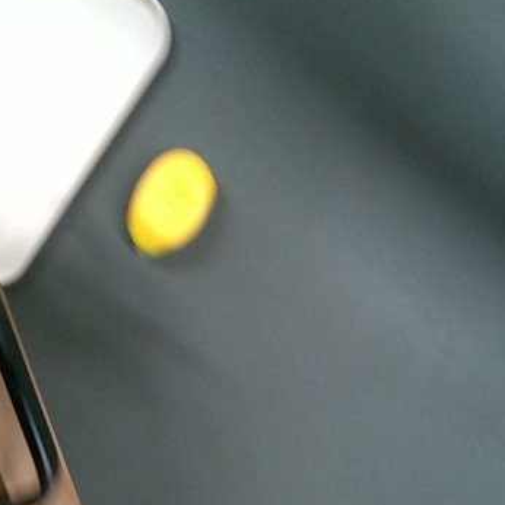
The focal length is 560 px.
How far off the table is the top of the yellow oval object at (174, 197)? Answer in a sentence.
It reaches 1.6 inches.
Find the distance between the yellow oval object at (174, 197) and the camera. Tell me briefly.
Somewhere near 16.9 inches.
